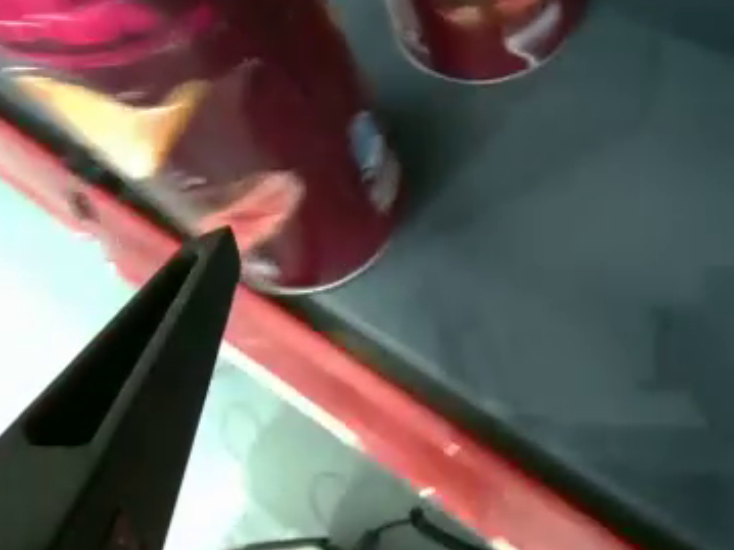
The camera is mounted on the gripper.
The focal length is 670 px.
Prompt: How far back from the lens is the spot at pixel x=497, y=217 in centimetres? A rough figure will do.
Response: 21

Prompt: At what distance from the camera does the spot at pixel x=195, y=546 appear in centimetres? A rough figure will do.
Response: 117

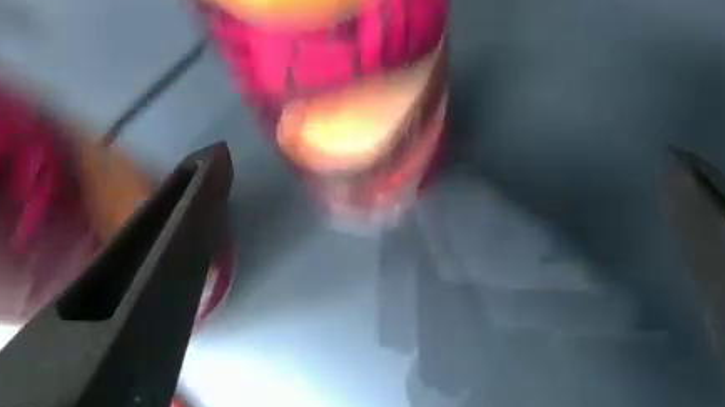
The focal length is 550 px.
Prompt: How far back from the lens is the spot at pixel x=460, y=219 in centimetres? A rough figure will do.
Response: 22

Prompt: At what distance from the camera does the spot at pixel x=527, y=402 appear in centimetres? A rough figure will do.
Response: 20

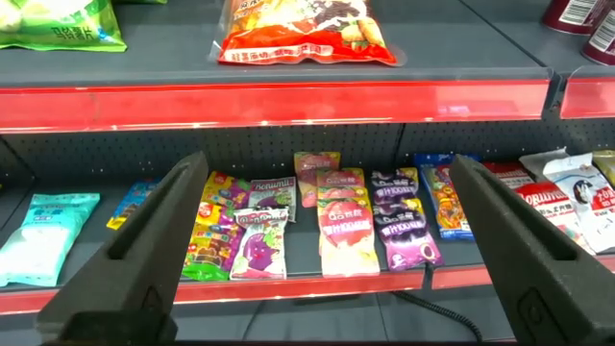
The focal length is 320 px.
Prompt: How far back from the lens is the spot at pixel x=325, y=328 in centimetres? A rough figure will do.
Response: 92

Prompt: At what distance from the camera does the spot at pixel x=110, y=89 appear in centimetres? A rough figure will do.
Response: 29

